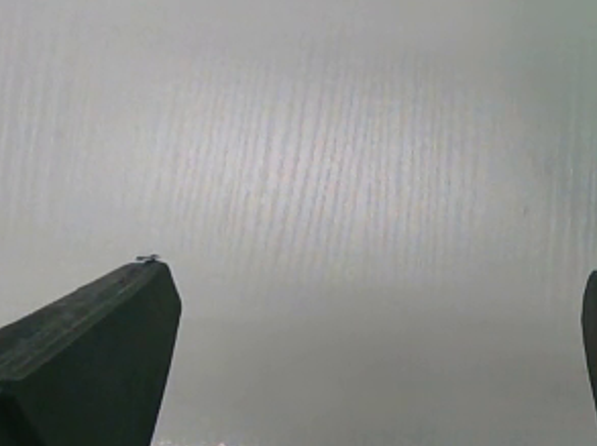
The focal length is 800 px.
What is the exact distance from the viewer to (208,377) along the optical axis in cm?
29.4

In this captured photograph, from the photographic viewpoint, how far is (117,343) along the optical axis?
125 mm

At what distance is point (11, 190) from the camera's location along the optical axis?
0.999ft

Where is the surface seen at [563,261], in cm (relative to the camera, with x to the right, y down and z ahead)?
(9.8, 1.4, 28.6)

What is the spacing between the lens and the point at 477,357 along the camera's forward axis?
287 millimetres

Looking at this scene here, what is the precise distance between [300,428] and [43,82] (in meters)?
0.158

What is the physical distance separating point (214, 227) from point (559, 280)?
128mm

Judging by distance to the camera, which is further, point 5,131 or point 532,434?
point 5,131

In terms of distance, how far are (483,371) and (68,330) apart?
0.205m

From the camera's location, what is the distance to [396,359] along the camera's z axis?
0.949 feet

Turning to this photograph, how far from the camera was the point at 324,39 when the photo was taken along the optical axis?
0.978 ft

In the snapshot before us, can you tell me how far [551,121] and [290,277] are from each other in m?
0.113

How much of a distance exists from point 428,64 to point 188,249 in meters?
0.112

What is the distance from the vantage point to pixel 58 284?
30.1cm

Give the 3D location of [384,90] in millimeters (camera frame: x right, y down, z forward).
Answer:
(32, -49, 295)

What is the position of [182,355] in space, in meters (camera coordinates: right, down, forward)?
(-0.041, 0.047, 0.296)

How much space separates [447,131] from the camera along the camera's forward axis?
0.959 ft

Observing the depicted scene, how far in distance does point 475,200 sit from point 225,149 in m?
0.094

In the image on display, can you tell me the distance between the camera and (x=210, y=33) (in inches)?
11.89
